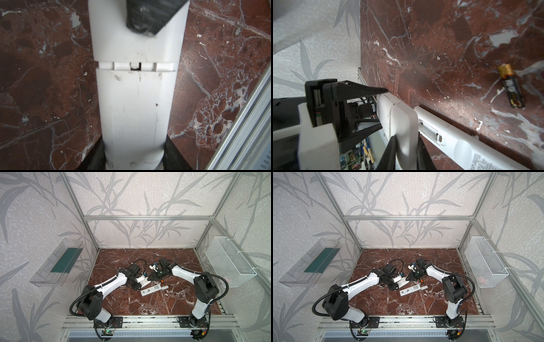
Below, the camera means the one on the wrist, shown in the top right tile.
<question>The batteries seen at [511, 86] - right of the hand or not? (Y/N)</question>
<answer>Y</answer>
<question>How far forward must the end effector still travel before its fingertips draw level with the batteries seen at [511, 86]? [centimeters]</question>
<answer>2 centimeters</answer>
